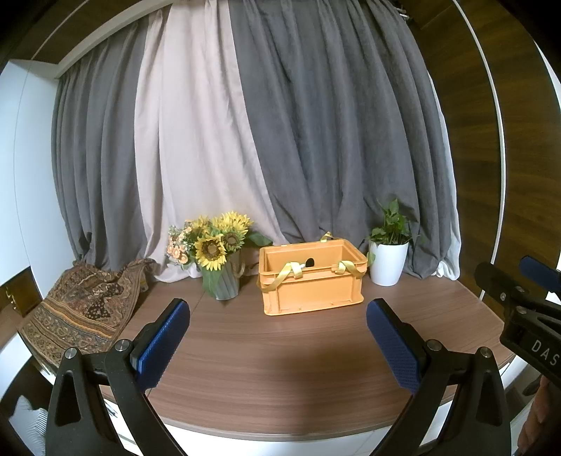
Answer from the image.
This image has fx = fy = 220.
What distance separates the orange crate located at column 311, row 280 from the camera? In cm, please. roughly 55.0 centimeters
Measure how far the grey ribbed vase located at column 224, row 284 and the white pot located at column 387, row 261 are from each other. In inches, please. roughly 20.3 inches
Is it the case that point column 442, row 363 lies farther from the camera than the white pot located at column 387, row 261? no
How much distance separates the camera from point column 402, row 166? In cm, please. roughly 59.7 centimeters
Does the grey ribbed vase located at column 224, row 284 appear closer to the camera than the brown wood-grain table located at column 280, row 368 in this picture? no
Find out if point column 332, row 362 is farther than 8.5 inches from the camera yes
